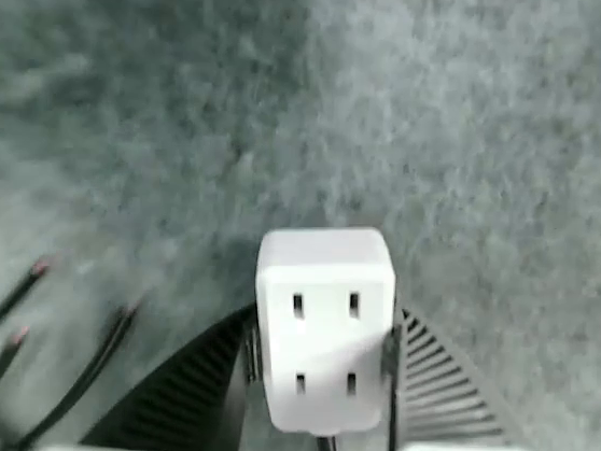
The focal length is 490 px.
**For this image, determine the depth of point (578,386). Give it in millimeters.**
145 millimeters.

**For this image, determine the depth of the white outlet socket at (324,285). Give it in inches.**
4.1 inches.

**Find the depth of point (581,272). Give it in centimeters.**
13.0 centimeters.

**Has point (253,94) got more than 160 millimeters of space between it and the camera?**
No.

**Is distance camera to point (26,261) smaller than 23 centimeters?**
Yes.

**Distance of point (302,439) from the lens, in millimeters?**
159 millimeters.

